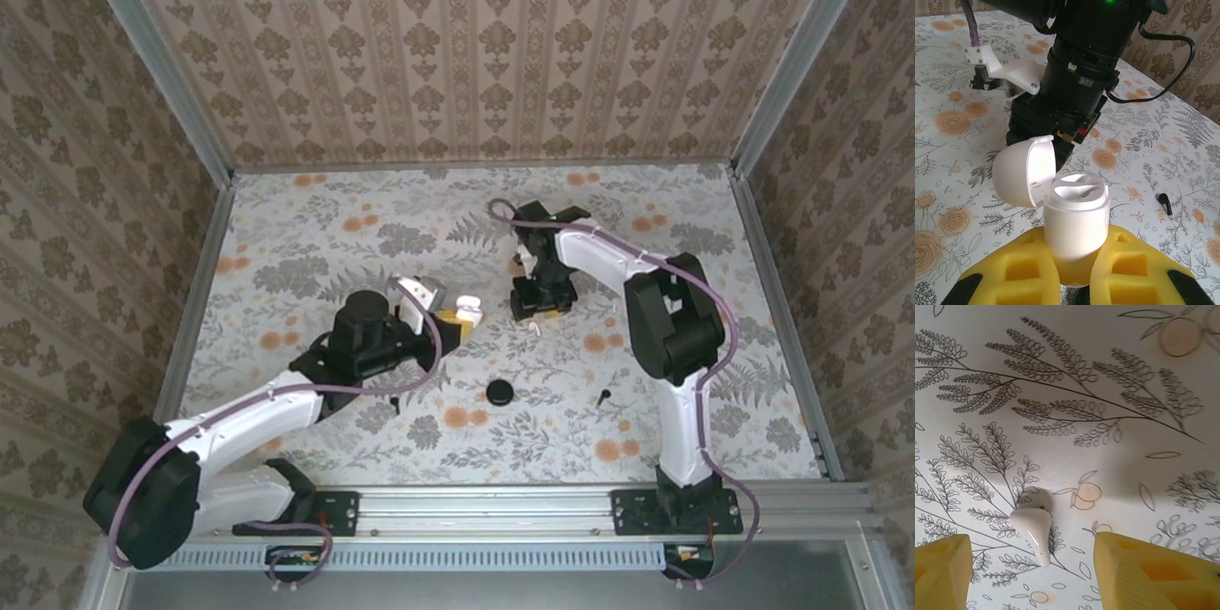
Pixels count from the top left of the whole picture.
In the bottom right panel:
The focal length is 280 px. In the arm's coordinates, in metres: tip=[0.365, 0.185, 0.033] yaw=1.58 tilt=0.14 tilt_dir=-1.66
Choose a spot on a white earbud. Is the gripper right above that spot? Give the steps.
White earbud: at (1034, 528)
Where the gripper would land: (1037, 515)
Offset right in the image: about -0.001 m
Offset up in the image: about -0.005 m
Image right, in the arm's axes = (cos(yaw), sin(yaw)) = (cos(1.58), sin(1.58)) = (-0.009, 1.000)
Image up, in the arm's axes = (-sin(yaw), cos(yaw)) = (-1.000, -0.009)
Move = offset right * image right + offset up * image up = -0.001 * (-0.009, 1.000) + (-0.005) * (-1.000, -0.009) = (0.005, -0.001) m
New position = tip + move = (0.365, 0.185) + (0.005, -0.001) = (0.370, 0.184) m
Length of the move = sqrt(0.005^2 + (-0.001)^2) = 0.005 m
Lined up (within 0.02 m)? 0.005 < 0.02, so yes
